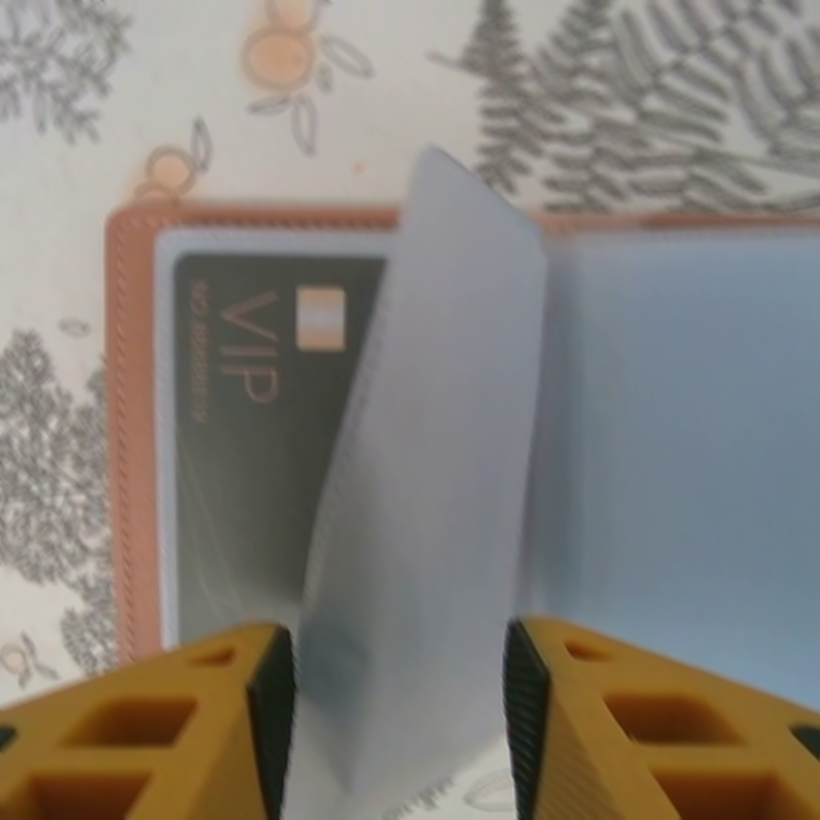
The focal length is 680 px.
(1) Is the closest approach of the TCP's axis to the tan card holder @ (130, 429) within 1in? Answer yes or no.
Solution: no
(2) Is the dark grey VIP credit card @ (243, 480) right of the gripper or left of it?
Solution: left
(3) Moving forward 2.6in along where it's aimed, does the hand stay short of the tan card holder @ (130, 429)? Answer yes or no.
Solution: no
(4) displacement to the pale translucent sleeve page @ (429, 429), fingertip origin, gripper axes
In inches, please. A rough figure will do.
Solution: right: 0in; up: 1in; forward: 1in
